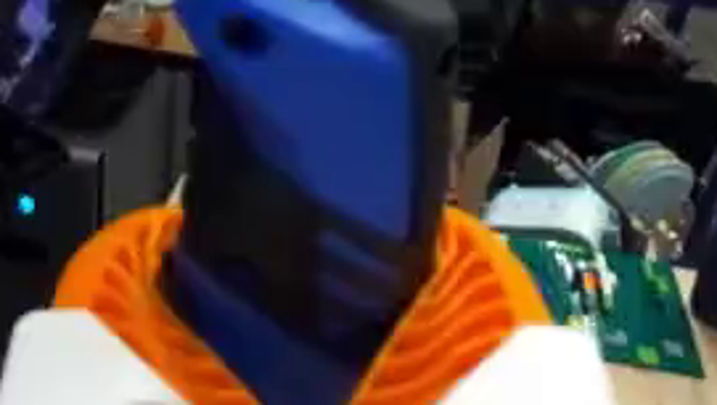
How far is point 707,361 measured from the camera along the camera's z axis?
3.193 ft

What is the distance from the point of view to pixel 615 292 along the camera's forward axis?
1043mm

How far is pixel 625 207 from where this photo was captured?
1.39 metres

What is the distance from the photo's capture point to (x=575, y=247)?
3.598 ft

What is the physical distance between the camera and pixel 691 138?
3123 mm

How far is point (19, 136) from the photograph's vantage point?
3.187 feet

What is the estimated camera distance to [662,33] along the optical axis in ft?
11.27
